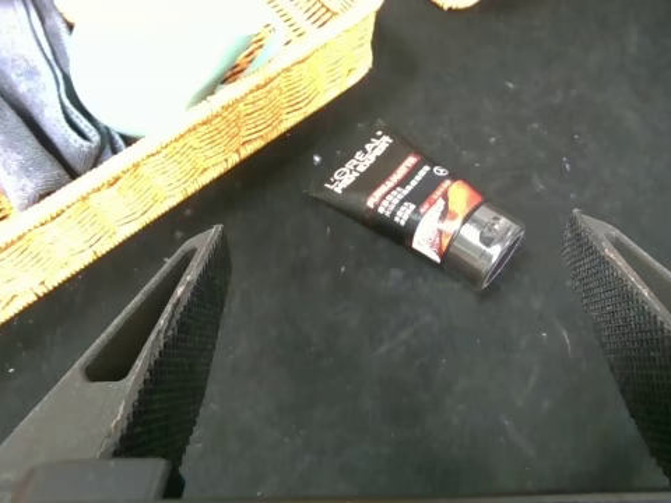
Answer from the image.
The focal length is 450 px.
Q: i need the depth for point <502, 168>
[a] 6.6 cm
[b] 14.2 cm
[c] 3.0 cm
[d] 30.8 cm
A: d
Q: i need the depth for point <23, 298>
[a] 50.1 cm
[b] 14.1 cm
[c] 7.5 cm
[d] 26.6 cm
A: d
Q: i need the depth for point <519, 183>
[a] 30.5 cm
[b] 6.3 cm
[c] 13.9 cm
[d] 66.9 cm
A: a
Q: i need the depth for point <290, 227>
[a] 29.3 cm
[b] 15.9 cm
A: a
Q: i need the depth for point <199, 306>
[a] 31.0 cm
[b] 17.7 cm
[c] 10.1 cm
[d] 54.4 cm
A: c
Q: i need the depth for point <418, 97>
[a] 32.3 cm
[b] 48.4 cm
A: a
